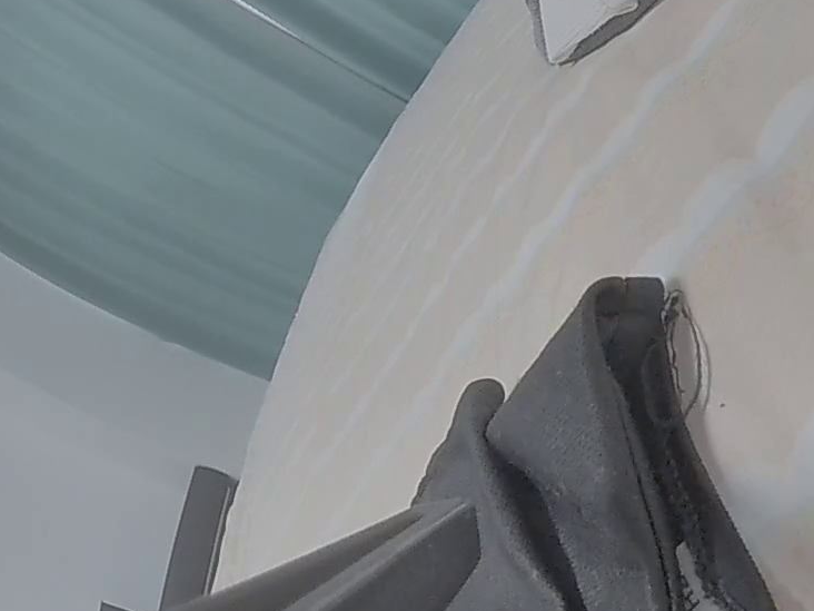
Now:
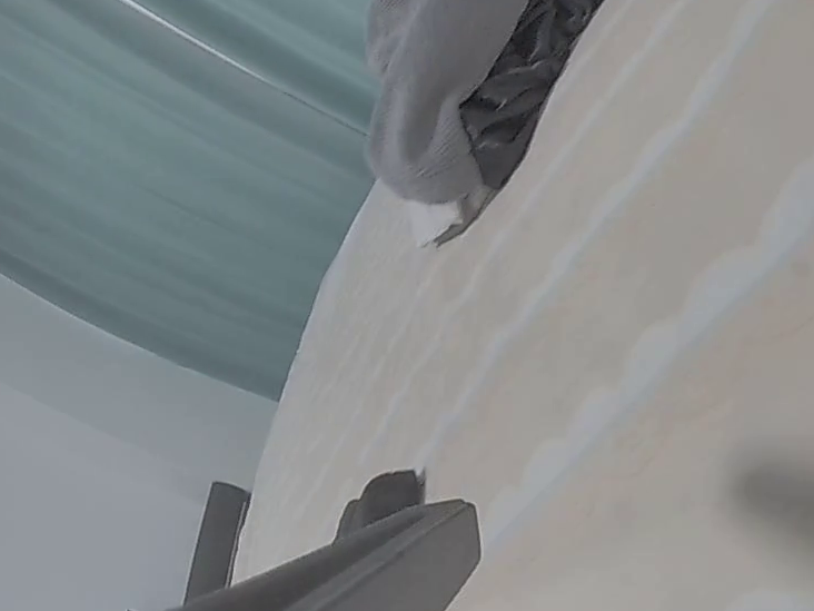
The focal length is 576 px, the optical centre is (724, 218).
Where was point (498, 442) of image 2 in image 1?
out of view
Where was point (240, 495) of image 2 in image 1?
[225, 480]
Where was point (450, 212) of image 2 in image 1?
out of view
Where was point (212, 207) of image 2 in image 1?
[207, 165]
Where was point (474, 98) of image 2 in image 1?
out of view
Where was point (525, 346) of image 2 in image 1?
out of view
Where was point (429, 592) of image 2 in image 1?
on the gripper
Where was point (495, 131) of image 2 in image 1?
out of view
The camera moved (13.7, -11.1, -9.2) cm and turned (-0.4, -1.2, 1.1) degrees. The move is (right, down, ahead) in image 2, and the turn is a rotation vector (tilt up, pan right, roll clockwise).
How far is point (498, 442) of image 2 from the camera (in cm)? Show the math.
Match in image 1: out of view, so can't triangulate
Depth by eye ≈ 20.3 cm
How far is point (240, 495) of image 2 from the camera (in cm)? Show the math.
Match in image 1: (225, 480)
Lens distortion: too large to triangulate
Depth by eye ≈ 184.2 cm
